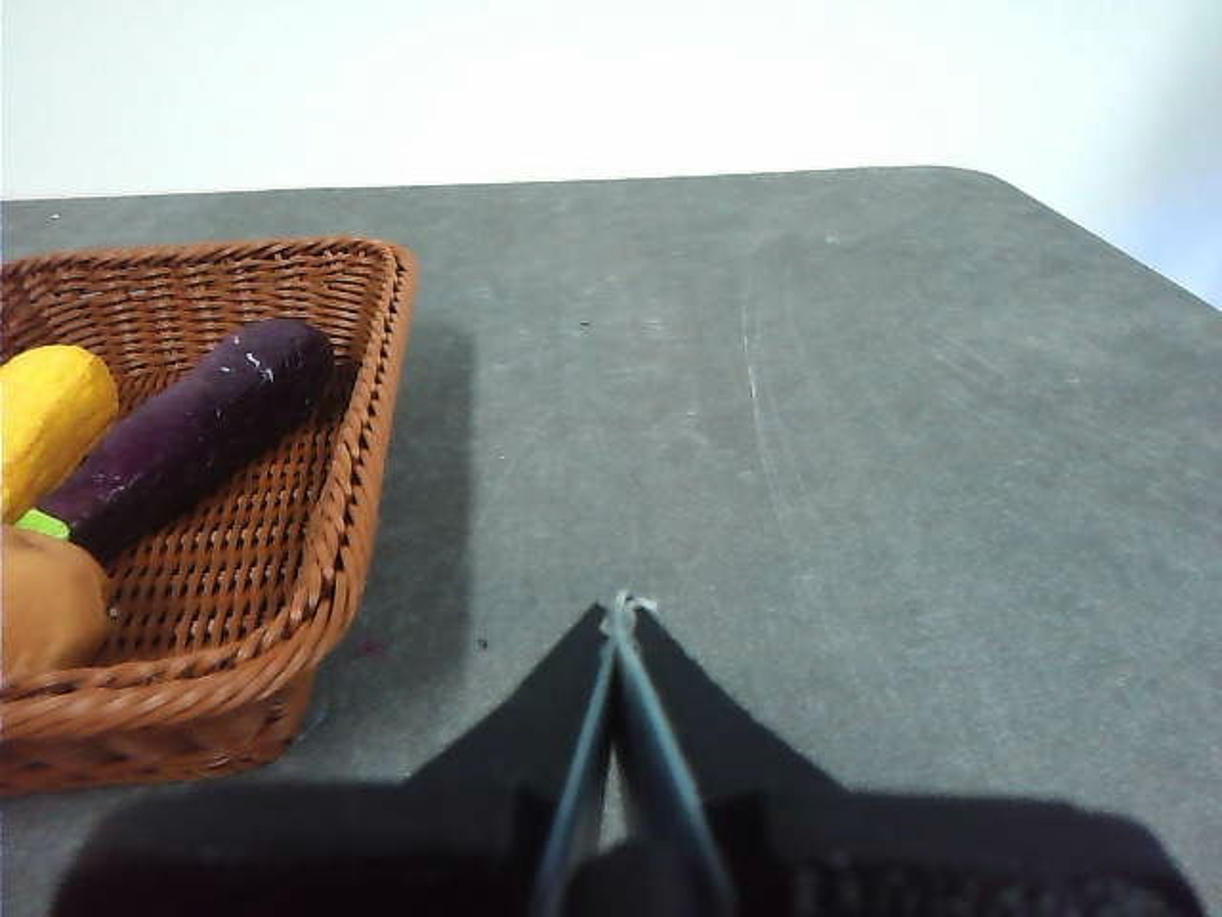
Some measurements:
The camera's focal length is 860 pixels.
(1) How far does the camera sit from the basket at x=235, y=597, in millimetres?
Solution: 288 millimetres
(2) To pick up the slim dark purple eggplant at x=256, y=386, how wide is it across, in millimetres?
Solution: 38 millimetres
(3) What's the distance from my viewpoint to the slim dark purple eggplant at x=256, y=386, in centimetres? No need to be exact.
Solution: 34 centimetres
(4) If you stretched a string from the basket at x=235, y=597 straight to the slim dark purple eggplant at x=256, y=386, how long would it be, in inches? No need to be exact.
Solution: 3 inches
